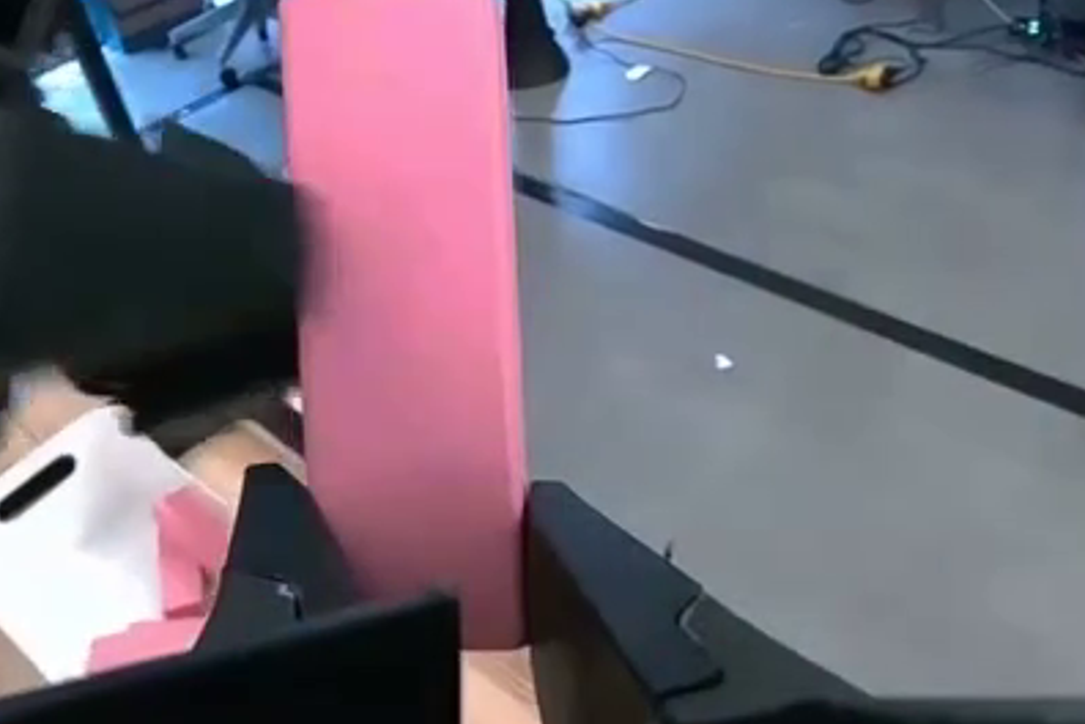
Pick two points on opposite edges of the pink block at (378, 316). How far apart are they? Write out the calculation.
True span: about 2.4 cm
Opposite edges: (302, 321), (515, 309)
Span in the image = sqrt((515 - 302)^2 + (321 - 309)^2) = 213 px
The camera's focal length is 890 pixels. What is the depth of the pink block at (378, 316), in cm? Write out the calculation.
Distance = focal length * true span / span in the image = 890 * 2.4 / 213 = 10.0 cm
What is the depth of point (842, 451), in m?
1.621
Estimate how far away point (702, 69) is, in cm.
272.9
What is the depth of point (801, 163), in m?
2.302
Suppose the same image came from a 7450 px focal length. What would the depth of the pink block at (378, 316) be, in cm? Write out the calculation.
Distance = focal length * true span / span in the image = 7450 * 2.4 / 213 = 83.9 cm
